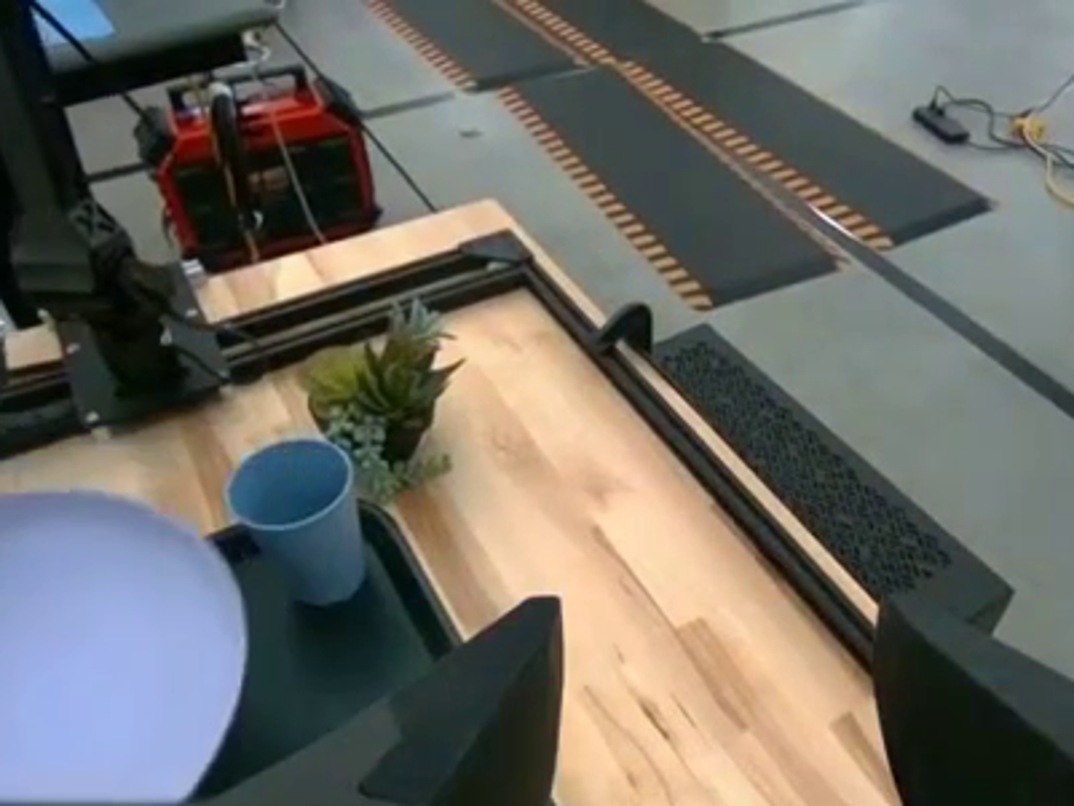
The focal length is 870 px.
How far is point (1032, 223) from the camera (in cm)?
262.8
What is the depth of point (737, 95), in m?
3.231
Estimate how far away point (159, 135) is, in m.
2.071
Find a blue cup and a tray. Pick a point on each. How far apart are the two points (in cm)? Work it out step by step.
Blue cup: pixel (290, 486), depth: about 62.0 cm
Tray: pixel (338, 654), depth: about 61.1 cm
Difference in the image plane: about 12.4 cm
Depth difference = 62.0 - 61.1 = 0.9 cm
Total distance = sqrt(difference in the image plane^2 + depth difference^2) = sqrt(12.4^2 + 0.9^2) = 12.4 cm
